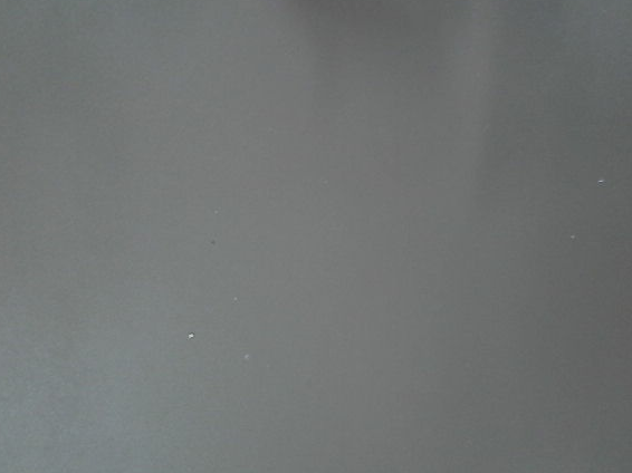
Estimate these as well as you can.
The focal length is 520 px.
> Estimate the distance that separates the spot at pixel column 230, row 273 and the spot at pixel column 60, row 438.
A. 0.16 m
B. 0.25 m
A
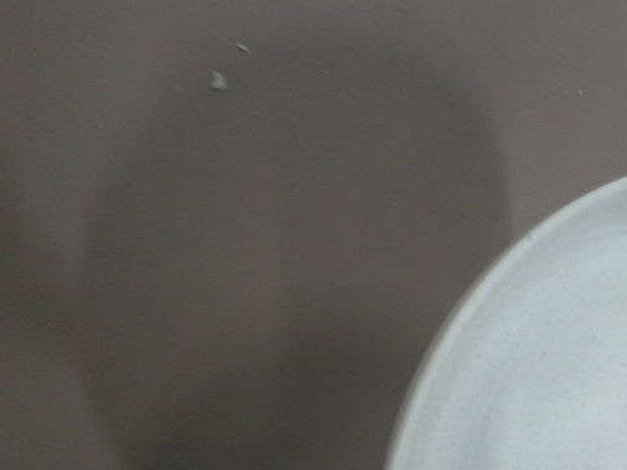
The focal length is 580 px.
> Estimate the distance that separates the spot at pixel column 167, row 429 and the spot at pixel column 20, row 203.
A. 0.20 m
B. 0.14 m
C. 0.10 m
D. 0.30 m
C
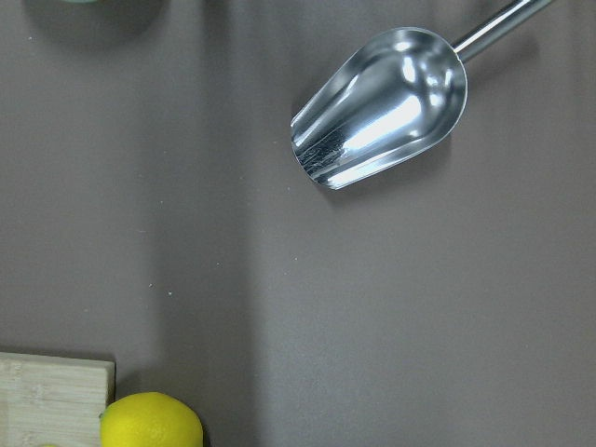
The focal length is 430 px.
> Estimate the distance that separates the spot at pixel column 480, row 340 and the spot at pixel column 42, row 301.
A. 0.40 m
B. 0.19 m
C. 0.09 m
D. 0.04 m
A
